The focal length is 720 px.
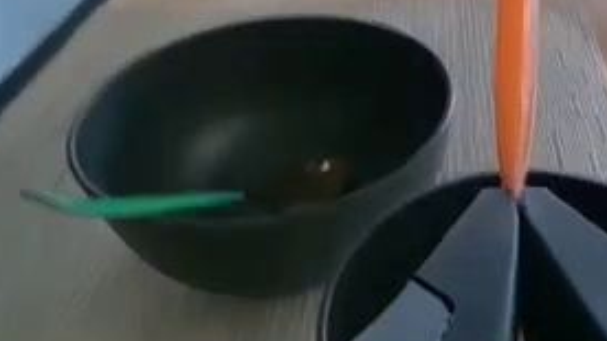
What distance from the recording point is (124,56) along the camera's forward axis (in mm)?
511

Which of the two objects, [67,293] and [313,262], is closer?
[313,262]

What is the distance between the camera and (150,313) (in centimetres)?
31.9

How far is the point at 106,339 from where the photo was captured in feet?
1.02

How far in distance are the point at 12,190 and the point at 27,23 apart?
0.724ft

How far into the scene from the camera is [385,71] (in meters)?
0.33

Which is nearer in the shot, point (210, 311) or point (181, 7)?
point (210, 311)

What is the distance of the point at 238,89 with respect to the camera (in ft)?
1.17

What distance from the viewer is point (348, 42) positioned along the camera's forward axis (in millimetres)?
347

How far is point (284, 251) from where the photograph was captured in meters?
0.25

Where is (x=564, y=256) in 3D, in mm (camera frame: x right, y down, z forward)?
(29, 10, 77)

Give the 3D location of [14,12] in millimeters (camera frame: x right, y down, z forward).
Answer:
(-221, -125, 601)

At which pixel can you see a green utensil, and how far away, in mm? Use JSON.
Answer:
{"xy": [146, 203], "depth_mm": 251}

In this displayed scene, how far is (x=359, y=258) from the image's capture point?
0.464ft

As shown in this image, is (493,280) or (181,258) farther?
(181,258)

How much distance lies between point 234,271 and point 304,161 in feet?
0.34

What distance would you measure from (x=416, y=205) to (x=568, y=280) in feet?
0.26

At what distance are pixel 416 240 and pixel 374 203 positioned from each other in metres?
0.10
